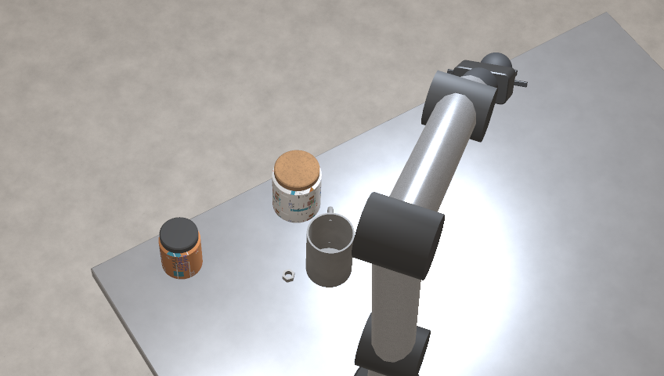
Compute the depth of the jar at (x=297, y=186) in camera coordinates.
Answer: 7.5 ft
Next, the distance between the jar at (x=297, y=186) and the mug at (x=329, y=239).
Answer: 0.4 ft
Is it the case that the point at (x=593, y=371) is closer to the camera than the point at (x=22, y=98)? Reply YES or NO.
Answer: YES
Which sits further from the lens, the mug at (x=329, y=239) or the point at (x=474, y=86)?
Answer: The mug at (x=329, y=239)
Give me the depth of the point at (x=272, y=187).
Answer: 7.7 ft
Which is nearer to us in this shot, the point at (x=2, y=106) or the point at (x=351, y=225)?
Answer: The point at (x=351, y=225)
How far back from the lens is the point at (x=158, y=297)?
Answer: 7.5 ft
